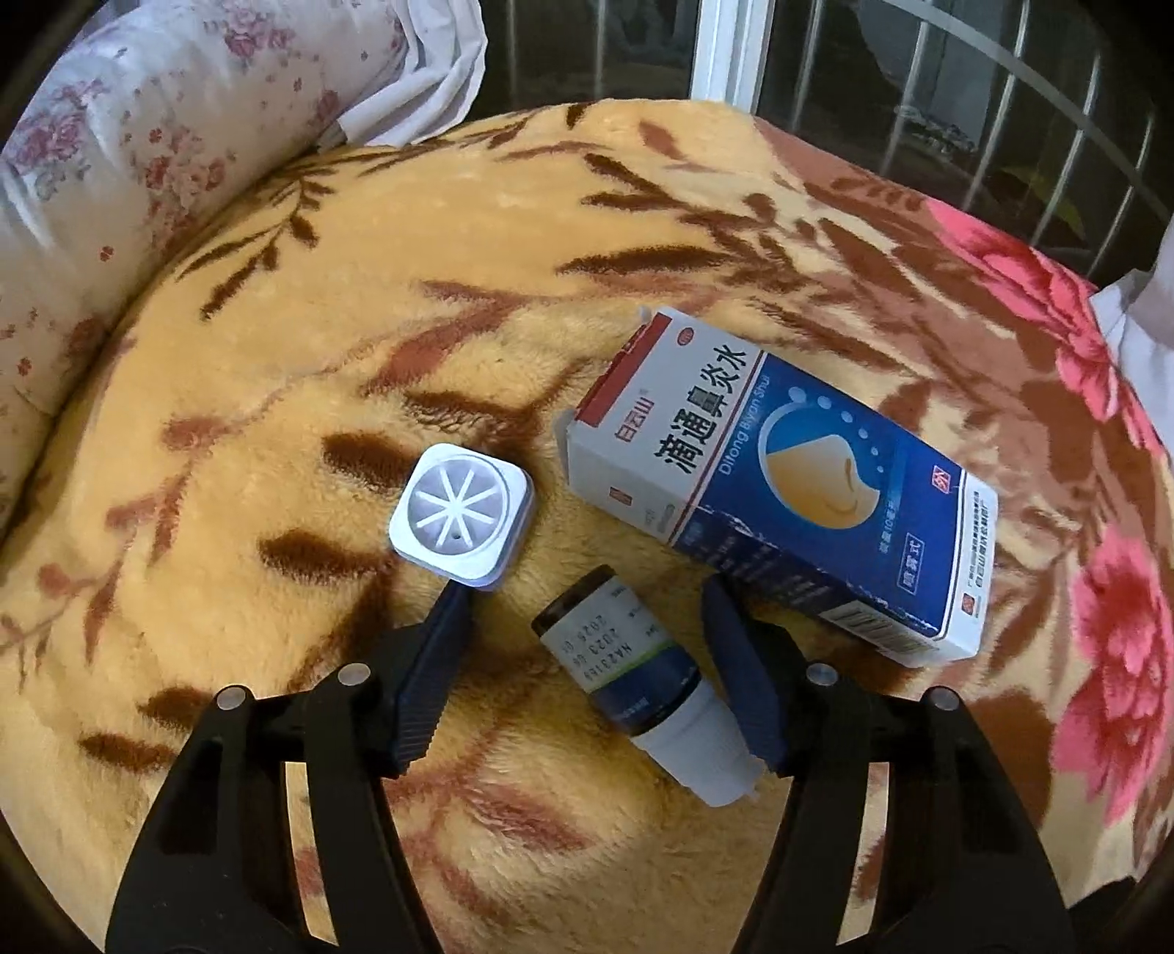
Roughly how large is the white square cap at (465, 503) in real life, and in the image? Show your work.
Physical span: about 3.1 cm
Edges: (439, 576), (483, 454)
Span in the image = sqrt((483 - 439)^2 + (576 - 454)^2) = 130 px
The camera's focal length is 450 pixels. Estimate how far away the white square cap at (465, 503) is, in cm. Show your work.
Depth = focal length * physical span / span in the image = 450 * 3.1 / 130 = 10.7 cm
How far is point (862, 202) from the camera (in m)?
0.242
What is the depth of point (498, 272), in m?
0.180
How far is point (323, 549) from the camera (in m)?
0.112
